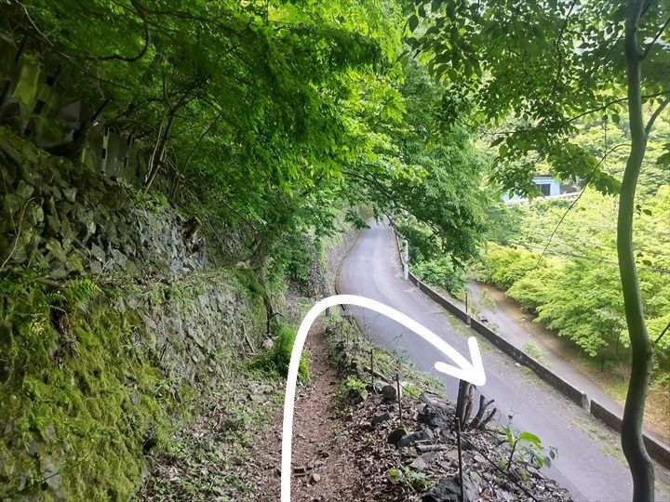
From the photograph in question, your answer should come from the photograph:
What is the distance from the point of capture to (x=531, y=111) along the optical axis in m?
2.37

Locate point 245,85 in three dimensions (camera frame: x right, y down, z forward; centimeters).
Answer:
(-69, -126, 290)

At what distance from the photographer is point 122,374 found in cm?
339

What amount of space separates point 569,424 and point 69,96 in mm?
8103

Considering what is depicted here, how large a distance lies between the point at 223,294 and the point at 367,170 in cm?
362

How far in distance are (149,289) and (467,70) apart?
153 inches

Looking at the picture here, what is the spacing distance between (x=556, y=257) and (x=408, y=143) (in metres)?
3.37

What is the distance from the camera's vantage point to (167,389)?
3969 mm

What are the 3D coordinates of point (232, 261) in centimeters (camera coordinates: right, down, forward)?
(-219, 23, 805)

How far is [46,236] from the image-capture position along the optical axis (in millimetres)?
3008

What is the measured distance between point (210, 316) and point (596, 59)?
5.46 meters

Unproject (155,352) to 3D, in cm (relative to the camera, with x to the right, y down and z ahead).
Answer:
(-191, 108, 403)

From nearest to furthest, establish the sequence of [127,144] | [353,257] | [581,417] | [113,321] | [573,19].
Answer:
[573,19] → [113,321] → [127,144] → [581,417] → [353,257]

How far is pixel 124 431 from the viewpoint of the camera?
315 centimetres

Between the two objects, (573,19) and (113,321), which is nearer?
(573,19)

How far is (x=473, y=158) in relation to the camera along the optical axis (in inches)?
311

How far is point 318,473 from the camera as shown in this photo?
14.2ft

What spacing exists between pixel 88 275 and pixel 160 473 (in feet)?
6.14

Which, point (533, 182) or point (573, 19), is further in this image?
point (533, 182)

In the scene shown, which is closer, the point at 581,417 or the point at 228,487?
the point at 228,487

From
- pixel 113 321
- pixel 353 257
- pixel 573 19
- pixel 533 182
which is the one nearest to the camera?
pixel 573 19

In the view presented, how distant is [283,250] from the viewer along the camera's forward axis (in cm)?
962

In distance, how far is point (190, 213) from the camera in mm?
6551
